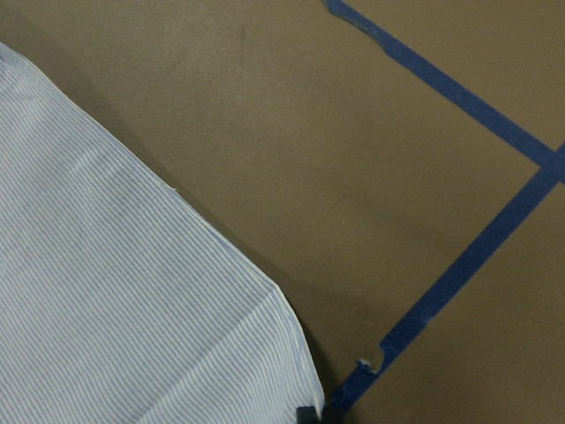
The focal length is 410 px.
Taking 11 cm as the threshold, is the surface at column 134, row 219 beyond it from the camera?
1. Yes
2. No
1.

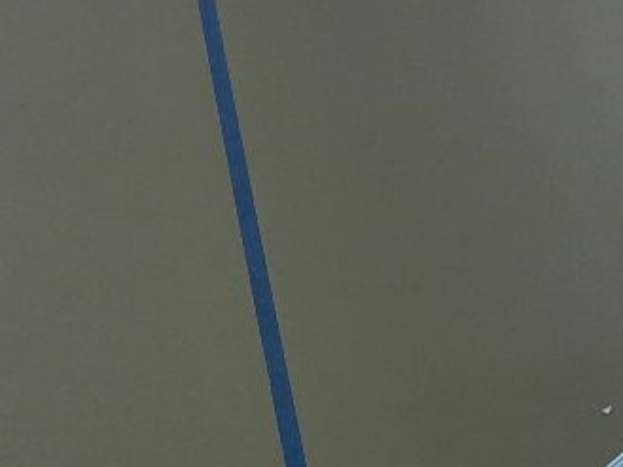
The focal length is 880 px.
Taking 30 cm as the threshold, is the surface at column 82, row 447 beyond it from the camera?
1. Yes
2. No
1.

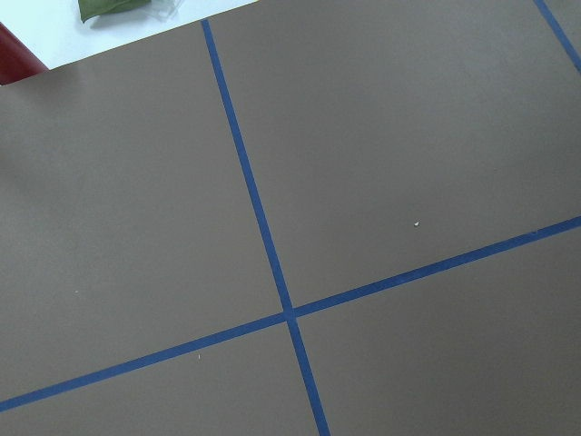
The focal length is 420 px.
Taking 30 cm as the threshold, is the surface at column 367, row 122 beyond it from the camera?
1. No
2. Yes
2.

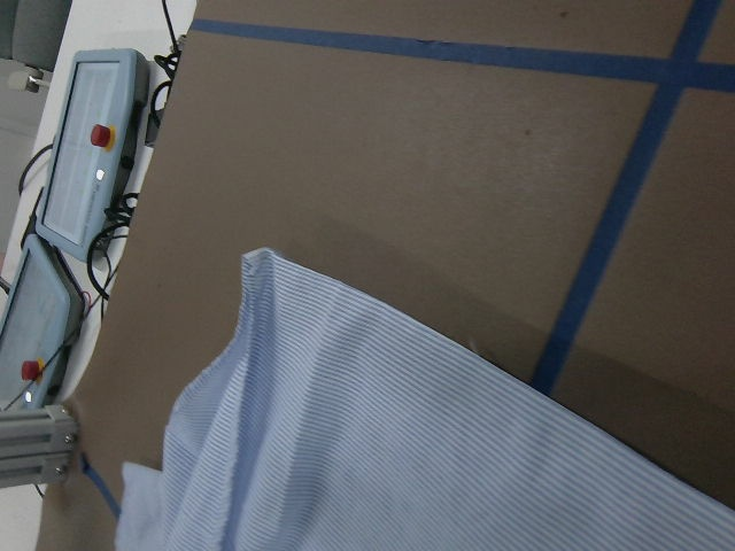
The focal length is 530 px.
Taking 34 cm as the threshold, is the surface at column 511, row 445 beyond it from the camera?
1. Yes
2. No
2.

